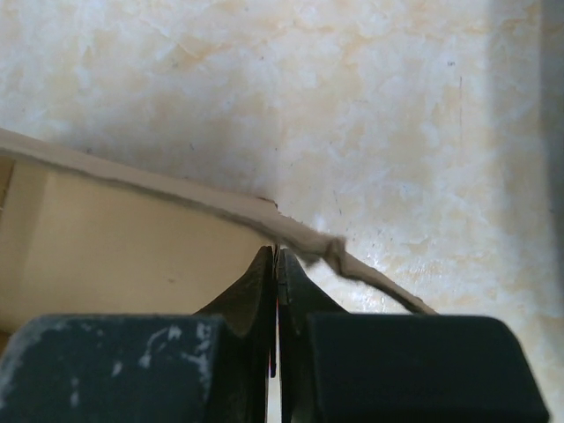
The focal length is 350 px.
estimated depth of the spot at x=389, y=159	33.0 cm
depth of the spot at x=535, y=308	32.2 cm
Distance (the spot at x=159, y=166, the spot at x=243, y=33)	15.4 cm
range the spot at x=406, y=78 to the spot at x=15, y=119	39.4 cm
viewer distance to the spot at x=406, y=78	32.9 cm
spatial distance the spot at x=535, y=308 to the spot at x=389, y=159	19.7 cm
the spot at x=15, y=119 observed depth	34.9 cm
